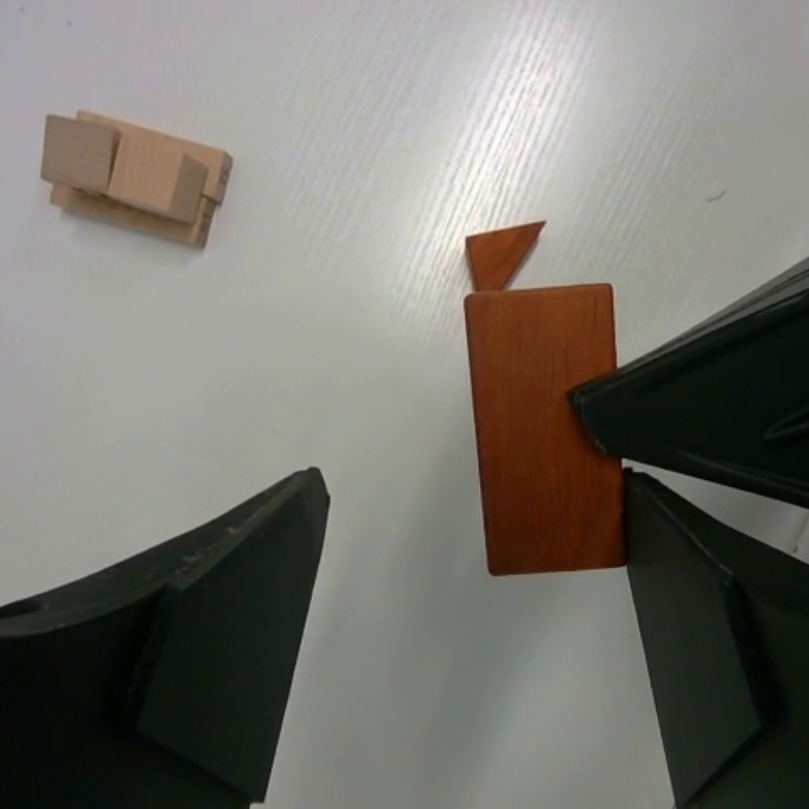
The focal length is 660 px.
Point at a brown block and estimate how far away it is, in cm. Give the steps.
Position in the image: (538, 341)
Endpoints: (537, 290), (556, 571)
Span in pixels = sqrt((556 - 537)^2 + (571 - 290)^2) = 282 px
Actual span ≈ 5.8 cm
Depth = focal length * actual span / span in pixels = 660 * 5.8 / 282 = 13.6 cm
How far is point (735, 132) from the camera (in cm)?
36.2
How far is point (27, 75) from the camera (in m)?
0.34
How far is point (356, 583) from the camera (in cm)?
36.7
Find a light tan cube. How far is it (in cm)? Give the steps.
Position in the image: (157, 177)
Endpoints: (148, 212), (169, 142)
Span in pixels = sqrt((169 - 148)^2 + (212 - 142)^2) = 73 px
Actual span ≈ 3.3 cm
Depth = focal length * actual span / span in pixels = 660 * 3.3 / 73 = 29.8 cm
